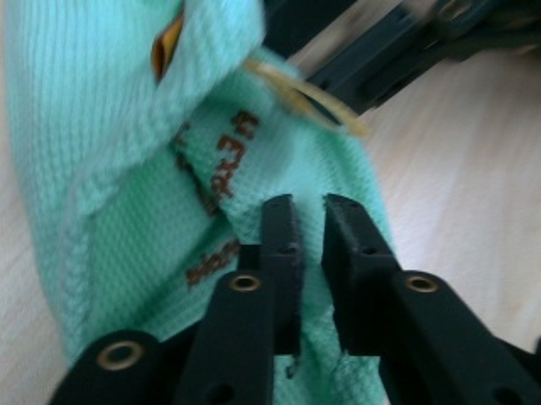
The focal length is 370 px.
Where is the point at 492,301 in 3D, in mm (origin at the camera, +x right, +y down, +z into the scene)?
(80, 36, 131)

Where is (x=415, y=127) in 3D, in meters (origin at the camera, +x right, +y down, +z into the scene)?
(0.060, -0.031, 0.150)

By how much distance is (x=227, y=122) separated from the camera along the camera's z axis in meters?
0.11

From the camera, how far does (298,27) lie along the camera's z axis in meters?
0.12

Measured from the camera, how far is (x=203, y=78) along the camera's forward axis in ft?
0.24

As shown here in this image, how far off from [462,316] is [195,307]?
6.2 centimetres

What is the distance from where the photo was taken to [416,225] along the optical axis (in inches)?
5.27

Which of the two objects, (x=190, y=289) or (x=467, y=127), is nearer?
(x=190, y=289)

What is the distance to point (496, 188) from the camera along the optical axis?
0.15m

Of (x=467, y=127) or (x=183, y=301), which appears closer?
(x=183, y=301)

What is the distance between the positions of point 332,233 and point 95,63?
0.08 metres

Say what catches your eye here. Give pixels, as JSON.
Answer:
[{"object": "mint waffle-knit garment", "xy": [114, 194]}]

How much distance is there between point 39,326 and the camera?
9.5 cm

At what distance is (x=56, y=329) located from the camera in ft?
0.30

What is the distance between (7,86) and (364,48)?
0.354 ft

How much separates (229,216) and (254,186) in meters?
0.01

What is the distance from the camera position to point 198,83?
2.87 inches
